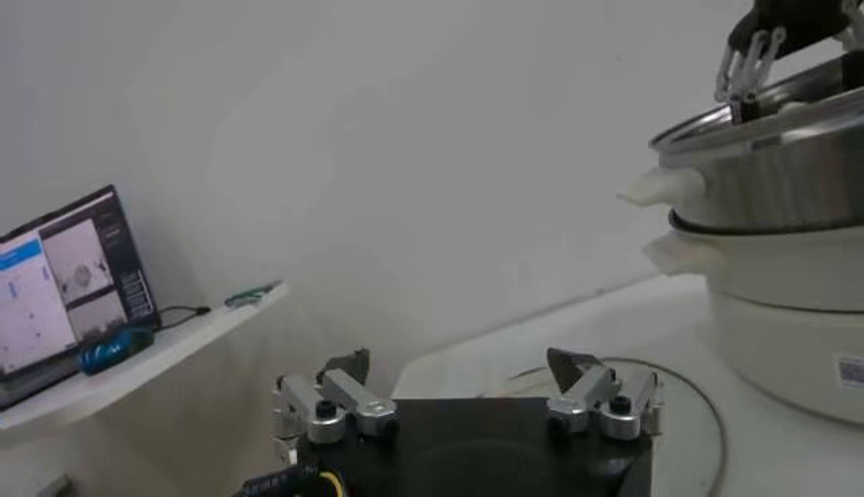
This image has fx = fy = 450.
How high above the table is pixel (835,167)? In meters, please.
About 0.184 meters.
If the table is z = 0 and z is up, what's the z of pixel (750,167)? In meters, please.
About 0.194 meters.
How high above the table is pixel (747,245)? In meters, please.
About 0.142 meters.
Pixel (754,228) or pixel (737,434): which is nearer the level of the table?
Pixel (737,434).
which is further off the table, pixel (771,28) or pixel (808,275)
Pixel (771,28).
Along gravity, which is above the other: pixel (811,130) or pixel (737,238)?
Pixel (811,130).
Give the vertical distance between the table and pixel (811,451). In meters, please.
About 0.000 meters.
